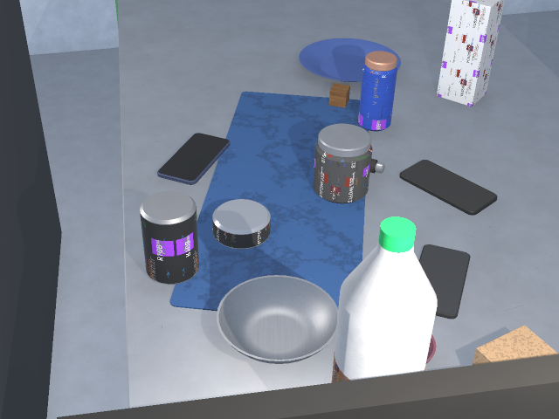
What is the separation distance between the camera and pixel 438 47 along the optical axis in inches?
67.34

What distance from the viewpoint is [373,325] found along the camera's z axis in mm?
661

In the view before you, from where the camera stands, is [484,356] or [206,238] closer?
[484,356]

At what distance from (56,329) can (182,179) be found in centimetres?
104.7

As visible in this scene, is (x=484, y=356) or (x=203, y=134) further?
(x=203, y=134)

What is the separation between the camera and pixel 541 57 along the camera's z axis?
3.63 meters

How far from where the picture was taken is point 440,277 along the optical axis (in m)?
1.06

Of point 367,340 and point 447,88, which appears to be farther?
point 447,88

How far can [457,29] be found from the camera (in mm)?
1425

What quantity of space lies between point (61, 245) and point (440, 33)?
1.33m

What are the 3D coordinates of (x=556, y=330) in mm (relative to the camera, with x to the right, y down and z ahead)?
(360, 157, 993)

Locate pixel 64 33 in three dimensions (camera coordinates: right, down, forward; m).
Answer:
(-0.987, -0.807, 3.508)

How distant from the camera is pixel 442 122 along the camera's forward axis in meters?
1.43

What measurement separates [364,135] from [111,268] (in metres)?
1.34

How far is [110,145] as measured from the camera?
2.90 metres

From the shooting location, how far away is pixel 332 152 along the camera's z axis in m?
1.16

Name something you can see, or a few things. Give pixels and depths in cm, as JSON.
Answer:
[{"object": "can", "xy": [241, 223], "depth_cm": 110.2}]

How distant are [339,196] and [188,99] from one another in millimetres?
440
